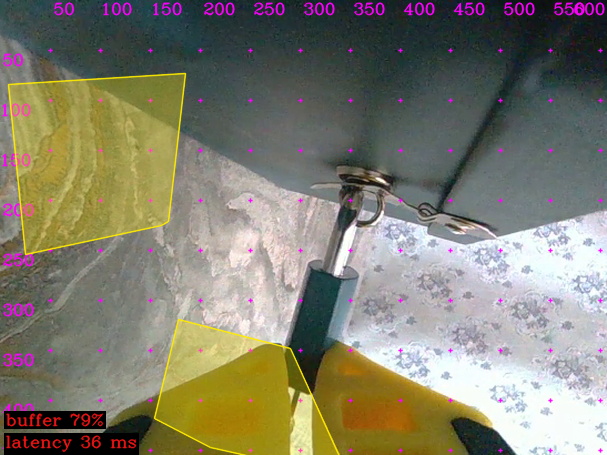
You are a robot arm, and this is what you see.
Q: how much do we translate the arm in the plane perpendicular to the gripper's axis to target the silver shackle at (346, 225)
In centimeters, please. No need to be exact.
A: About 1cm right and 3cm up.
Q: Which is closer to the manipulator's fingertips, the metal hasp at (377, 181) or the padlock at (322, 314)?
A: closer: the padlock
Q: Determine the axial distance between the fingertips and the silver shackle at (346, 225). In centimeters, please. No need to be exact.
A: The silver shackle at (346, 225) is 1cm ahead.
